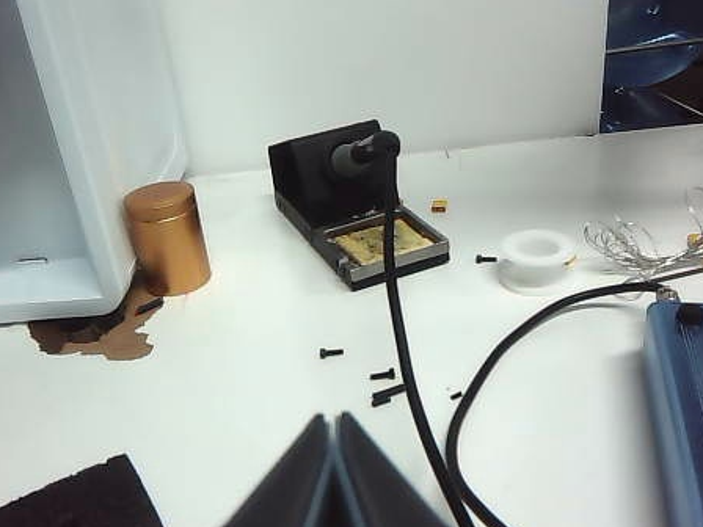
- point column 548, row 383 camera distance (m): 0.353
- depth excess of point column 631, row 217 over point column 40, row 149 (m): 0.067
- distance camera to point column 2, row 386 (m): 0.384
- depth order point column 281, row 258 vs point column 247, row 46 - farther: point column 247, row 46
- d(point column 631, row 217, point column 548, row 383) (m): 0.198
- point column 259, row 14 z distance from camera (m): 0.609
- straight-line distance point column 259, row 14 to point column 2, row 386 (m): 0.378
